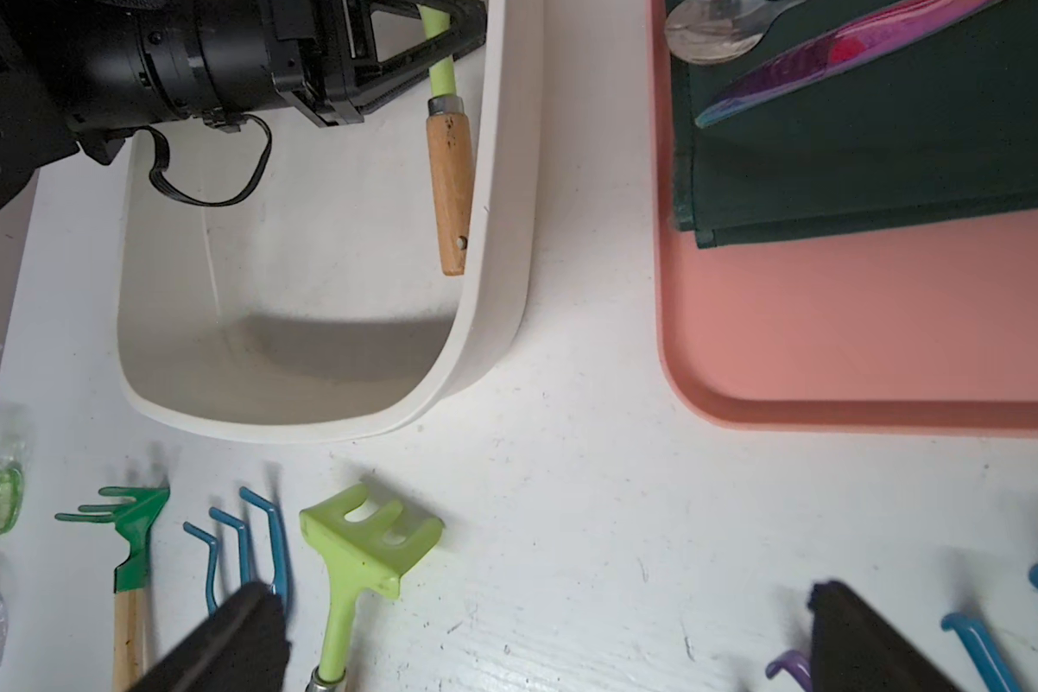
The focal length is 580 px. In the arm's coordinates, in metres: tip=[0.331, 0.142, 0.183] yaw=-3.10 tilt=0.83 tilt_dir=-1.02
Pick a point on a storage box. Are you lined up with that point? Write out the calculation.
Storage box: pixel (501, 321)
Where the gripper would land if it went straight down: (736, 504)
Offset right in the picture ≈ -0.091 m
Offset up in the picture ≈ 0.073 m
Picture right, in the arm's axes = (cos(yaw), sin(yaw)) = (cos(-3.10), sin(-3.10)) = (-0.999, -0.042)
Picture up, in the arm's axes = (-sin(yaw), cos(yaw)) = (0.042, -0.999)
Move = offset right × picture right + offset up × picture up = -0.091 × (-0.999, -0.042) + 0.073 × (0.042, -0.999) = (0.094, -0.069) m
Target = tip + move = (0.331, 0.142) + (0.094, -0.069) = (0.425, 0.073) m
Distance to move = √(0.094² + (-0.069)²) = 0.117 m
Lined up (within 0.02 m)? 0.117 ≥ 0.02, so no
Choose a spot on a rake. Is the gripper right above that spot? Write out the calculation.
Rake: pixel (451, 187)
Where the gripper would land if it went straight down: (736, 504)
Offset right in the picture ≈ -0.124 m
Offset up in the picture ≈ 0.140 m
Picture right, in the arm's axes = (cos(yaw), sin(yaw)) = (cos(-3.10), sin(-3.10)) = (-0.999, -0.042)
Picture up, in the arm's axes = (-sin(yaw), cos(yaw)) = (0.042, -0.999)
Move = offset right × picture right + offset up × picture up = -0.124 × (-0.999, -0.042) + 0.140 × (0.042, -0.999) = (0.130, -0.135) m
Target = tip + move = (0.331, 0.142) + (0.130, -0.135) = (0.461, 0.007) m
Distance to move = √(0.130² + (-0.135)²) = 0.187 m
Lined up (within 0.02 m)? 0.187 ≥ 0.02, so no
